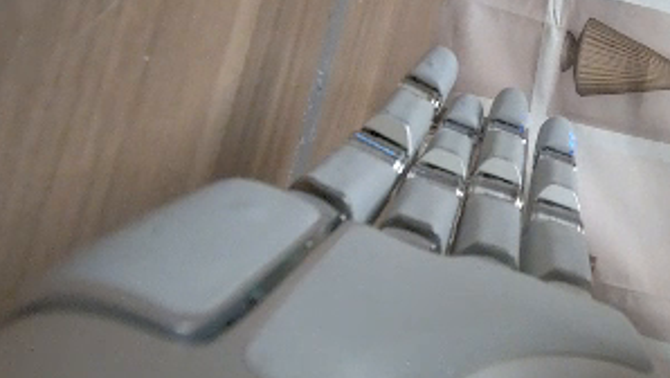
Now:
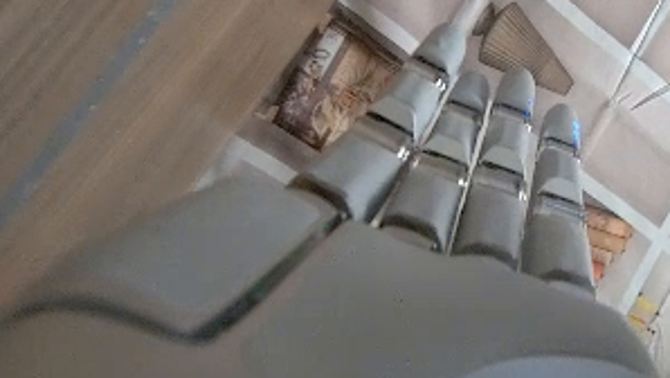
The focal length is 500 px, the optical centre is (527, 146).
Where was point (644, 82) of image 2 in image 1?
out of view
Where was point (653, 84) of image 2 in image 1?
out of view
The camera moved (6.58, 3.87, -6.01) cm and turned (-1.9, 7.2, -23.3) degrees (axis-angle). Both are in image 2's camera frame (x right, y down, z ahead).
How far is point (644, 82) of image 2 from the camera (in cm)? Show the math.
Same point in image 1: out of view, so can't triangulate
Depth ≈ 63.7 cm
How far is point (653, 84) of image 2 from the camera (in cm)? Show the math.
Same point in image 1: out of view, so can't triangulate
Depth ≈ 64.0 cm
